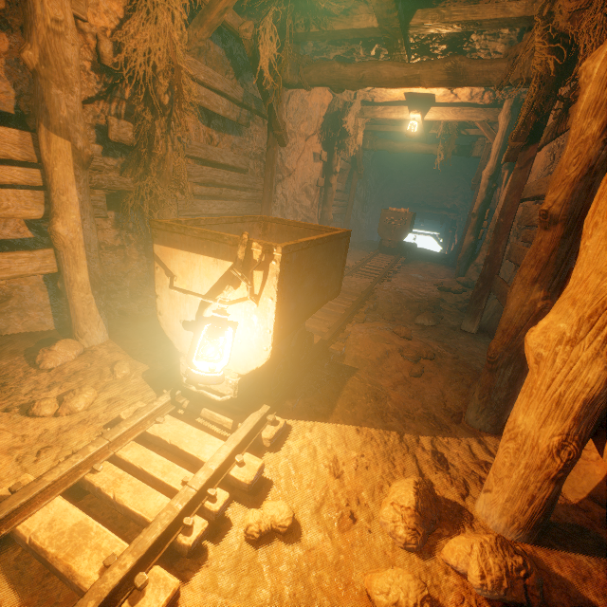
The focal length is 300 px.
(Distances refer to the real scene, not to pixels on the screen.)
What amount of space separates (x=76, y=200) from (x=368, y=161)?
13.0 metres

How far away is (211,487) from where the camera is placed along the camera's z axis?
72.0 inches

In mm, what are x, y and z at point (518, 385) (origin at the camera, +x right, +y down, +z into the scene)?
(1901, 726, 2686)

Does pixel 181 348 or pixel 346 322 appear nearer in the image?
pixel 181 348

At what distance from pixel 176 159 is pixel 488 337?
535 cm

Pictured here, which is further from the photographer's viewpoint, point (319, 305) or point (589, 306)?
point (319, 305)

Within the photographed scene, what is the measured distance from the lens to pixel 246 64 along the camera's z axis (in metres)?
5.44

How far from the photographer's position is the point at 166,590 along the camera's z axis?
1.36 meters

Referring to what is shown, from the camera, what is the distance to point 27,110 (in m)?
2.81

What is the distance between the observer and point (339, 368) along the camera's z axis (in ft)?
11.2

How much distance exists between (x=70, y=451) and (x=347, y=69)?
620cm

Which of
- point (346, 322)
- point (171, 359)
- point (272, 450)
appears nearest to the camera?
point (272, 450)

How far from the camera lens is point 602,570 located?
165cm

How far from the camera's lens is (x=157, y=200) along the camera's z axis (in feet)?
12.2

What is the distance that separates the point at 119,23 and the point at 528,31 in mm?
4953

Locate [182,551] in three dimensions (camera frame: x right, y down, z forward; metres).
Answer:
(-0.63, 1.28, 1.57)

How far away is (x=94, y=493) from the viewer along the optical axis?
180 cm

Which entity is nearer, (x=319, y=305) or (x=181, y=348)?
(x=181, y=348)

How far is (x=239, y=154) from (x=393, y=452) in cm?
548

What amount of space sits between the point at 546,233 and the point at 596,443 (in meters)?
1.50

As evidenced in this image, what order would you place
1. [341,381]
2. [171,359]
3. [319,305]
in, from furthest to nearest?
1. [171,359]
2. [341,381]
3. [319,305]

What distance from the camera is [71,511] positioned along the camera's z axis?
1622mm

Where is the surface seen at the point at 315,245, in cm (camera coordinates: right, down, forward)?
(9, -42, 219)
